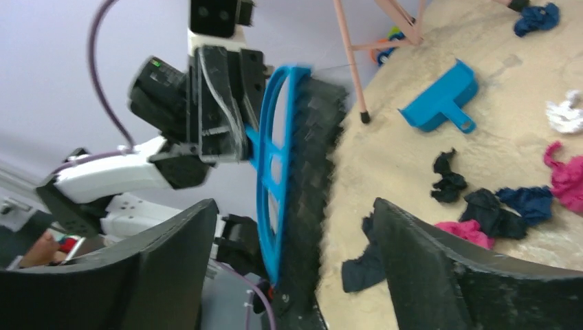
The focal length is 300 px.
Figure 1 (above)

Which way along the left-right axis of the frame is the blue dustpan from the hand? Right.
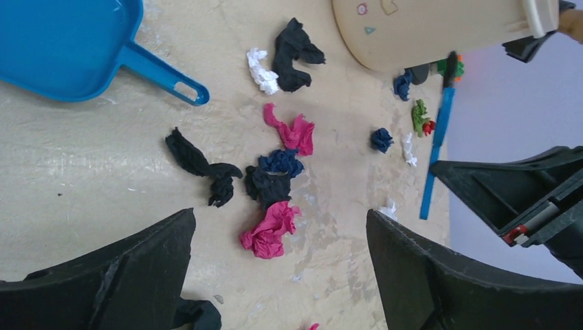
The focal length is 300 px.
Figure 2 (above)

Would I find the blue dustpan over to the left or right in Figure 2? Left.
